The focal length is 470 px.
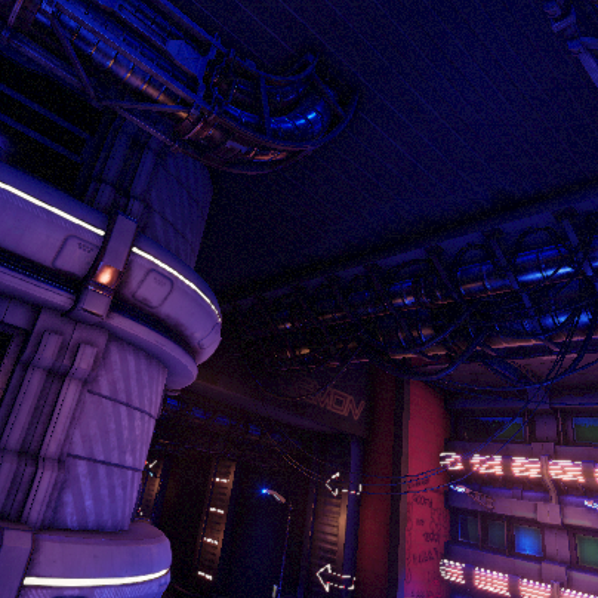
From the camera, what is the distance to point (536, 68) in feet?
26.4

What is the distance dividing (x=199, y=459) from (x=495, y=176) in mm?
29062

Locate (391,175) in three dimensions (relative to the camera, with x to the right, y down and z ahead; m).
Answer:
(2.05, -2.85, 10.93)

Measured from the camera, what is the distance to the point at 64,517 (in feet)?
23.3

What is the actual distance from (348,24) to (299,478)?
942 inches

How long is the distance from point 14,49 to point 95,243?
13.7ft

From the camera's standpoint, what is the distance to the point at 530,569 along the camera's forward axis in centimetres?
2191

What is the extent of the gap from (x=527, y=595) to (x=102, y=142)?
23.3 m

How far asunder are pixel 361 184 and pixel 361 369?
16.0 meters

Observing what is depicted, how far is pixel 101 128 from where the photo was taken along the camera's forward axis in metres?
8.68

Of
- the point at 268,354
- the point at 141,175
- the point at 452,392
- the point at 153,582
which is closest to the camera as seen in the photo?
the point at 153,582

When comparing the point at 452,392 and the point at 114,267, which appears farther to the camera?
the point at 452,392

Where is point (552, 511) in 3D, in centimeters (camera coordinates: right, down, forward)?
(1038, 873, 2197)

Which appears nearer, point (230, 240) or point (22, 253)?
point (22, 253)

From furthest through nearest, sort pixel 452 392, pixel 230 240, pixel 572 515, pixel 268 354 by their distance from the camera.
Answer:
pixel 452 392 → pixel 572 515 → pixel 268 354 → pixel 230 240

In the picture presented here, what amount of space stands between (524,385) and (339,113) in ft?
26.3

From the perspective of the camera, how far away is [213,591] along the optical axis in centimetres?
2706

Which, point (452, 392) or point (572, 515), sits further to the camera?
point (452, 392)

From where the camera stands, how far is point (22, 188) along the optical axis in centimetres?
636

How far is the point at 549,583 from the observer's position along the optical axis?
21.2 meters

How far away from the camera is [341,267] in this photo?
14.9 metres

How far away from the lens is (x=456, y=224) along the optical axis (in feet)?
40.9

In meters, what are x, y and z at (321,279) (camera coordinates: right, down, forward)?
(0.67, -0.70, 15.51)
